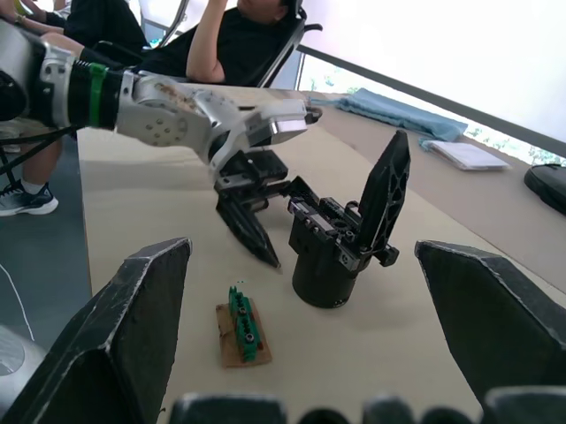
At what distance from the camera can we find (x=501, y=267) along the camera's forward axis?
2.88 inches

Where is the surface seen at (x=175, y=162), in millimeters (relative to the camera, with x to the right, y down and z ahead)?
(-129, -57, 411)

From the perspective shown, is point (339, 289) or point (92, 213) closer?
point (339, 289)

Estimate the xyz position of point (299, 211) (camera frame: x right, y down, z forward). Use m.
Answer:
(0.011, 0.001, 0.245)

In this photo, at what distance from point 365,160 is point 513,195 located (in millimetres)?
229

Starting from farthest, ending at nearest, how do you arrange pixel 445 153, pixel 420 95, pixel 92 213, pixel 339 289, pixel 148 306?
pixel 420 95 > pixel 445 153 > pixel 92 213 > pixel 339 289 > pixel 148 306

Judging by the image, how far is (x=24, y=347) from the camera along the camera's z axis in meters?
0.337

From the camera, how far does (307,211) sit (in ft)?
0.812

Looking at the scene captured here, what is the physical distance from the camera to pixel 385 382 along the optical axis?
20.6 centimetres

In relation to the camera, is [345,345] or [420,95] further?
[420,95]

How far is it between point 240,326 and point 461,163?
512 millimetres

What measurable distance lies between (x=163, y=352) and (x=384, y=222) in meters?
0.166

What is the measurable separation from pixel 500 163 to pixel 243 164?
52.4 centimetres

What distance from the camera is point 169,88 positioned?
1.028ft

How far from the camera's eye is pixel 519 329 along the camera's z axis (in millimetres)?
65

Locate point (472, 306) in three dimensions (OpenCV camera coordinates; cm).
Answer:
(4.3, 2.2, 7.9)

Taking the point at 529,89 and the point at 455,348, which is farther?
the point at 529,89

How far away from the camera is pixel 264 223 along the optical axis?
333mm

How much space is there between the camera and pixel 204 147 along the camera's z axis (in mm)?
329

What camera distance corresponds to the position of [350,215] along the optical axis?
247 millimetres

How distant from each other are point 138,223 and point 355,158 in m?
0.345

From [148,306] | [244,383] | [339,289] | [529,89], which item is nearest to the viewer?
[148,306]

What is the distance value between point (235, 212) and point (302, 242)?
0.250 ft
